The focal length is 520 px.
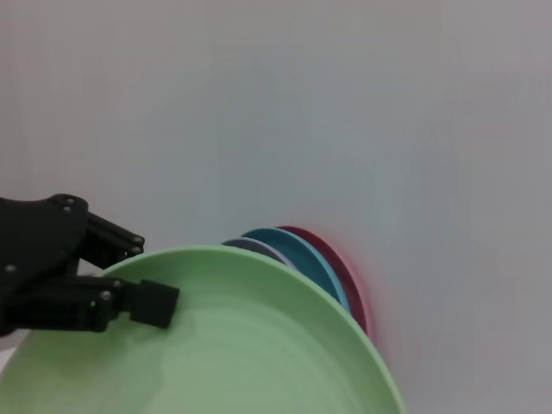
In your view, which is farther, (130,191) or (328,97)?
(130,191)

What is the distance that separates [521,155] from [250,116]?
0.916 feet

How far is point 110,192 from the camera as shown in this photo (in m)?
0.752

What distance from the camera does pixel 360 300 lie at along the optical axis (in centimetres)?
49.7

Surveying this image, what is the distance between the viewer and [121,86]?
27.40 inches

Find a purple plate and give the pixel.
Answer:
(255,248)

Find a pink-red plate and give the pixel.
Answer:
[345,276]

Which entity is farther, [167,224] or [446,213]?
[167,224]

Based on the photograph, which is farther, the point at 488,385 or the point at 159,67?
the point at 159,67

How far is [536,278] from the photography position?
402mm

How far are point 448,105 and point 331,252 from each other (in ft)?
0.588

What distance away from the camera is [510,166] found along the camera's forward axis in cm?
40.1

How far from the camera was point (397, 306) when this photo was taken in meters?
0.481

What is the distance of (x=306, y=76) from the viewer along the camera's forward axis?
1.652ft

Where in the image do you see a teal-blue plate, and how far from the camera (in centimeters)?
[303, 255], 52.1 centimeters

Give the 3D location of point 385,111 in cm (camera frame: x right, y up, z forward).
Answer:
(9.0, 8.5, 45.8)

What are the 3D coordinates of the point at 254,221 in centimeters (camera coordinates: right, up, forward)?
(-3.1, -1.5, 58.9)

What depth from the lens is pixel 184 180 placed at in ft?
2.149

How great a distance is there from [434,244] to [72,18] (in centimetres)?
58.1

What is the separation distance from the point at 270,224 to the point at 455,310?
21.7 cm
